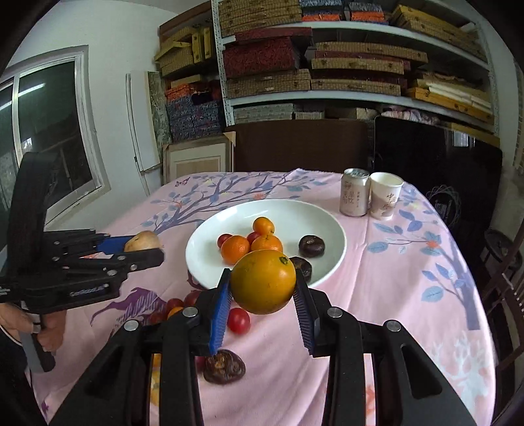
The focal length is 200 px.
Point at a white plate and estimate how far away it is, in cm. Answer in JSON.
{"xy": [295, 219], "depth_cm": 39.1}
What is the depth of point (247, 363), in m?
0.179
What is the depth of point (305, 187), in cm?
53.4
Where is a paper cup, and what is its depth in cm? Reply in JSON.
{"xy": [386, 185], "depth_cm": 32.2}
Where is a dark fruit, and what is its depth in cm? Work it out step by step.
Position in the image: (311, 246)
Edges: (298, 246), (325, 246)
Apparent size = 325 - 298 = 27 px
Actual size ≈ 4.0 cm
Depth = focal length * actual size / apparent size = 200 * 4.0 / 27 = 29.6 cm
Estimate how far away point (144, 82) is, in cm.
106.5
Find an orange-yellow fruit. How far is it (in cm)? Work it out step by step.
Position in the image: (262, 280)
Edges: (230, 281), (295, 281)
Apparent size = 295 - 230 = 65 px
Actual size ≈ 3.5 cm
Depth = focal length * actual size / apparent size = 200 * 3.5 / 65 = 10.8 cm
